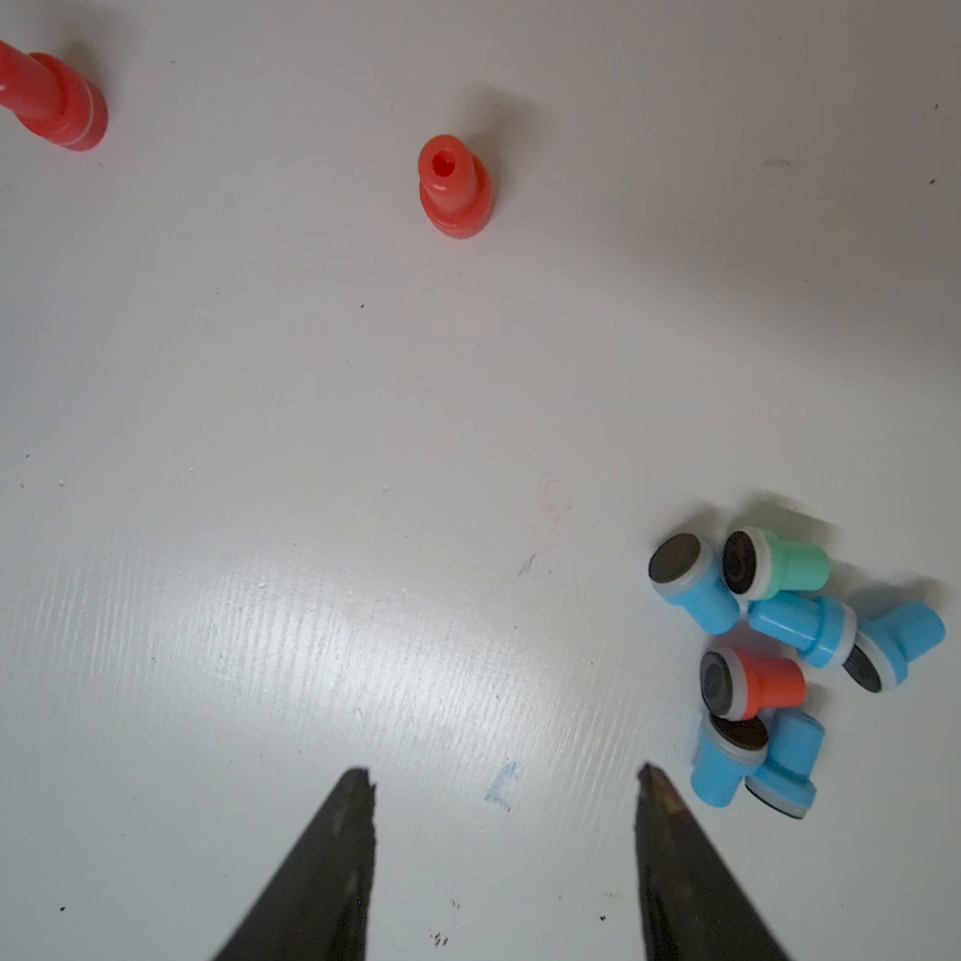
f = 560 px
displacement to the red cap located at (x=457, y=189), fingertip origin, gripper axes
Round it.

Left by 2 cm, up by 9 cm and forward by 15 cm

